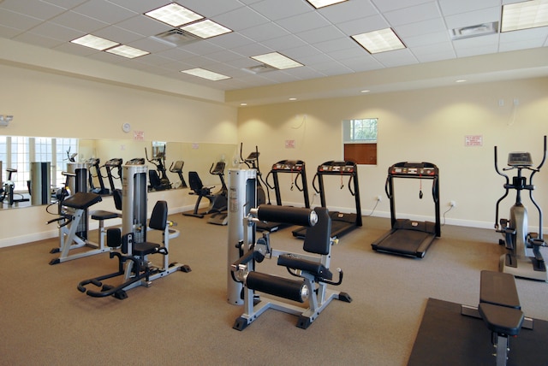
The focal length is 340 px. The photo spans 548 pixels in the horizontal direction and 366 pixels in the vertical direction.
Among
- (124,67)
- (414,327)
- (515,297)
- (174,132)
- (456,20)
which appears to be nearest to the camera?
(515,297)

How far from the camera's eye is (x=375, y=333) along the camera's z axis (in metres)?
2.69

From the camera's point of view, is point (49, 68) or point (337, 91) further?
point (337, 91)

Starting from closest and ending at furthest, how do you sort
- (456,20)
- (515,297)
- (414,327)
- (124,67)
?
(515,297), (414,327), (456,20), (124,67)

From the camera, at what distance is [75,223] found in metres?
4.38

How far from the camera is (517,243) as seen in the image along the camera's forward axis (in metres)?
4.02

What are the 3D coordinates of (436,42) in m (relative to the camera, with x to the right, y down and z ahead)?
(2.27, -1.97, 4.72)

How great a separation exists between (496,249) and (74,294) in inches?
215

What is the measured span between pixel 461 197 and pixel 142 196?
223 inches

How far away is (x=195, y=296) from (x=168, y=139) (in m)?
4.78

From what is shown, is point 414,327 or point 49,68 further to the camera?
point 49,68

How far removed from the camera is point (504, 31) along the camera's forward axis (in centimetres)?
432

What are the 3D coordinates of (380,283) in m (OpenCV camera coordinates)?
(1.17, 1.10, 3.70)

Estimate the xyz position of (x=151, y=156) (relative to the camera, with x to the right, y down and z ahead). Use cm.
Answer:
(-257, -55, 710)

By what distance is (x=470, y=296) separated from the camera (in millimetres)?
3354

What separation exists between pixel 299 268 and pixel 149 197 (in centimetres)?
526

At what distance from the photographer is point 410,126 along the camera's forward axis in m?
6.82

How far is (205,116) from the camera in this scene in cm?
823

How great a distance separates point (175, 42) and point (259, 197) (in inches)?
109

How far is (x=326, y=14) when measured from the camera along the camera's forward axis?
385 centimetres

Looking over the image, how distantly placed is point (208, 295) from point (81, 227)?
2.79 meters

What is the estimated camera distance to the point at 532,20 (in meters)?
4.04
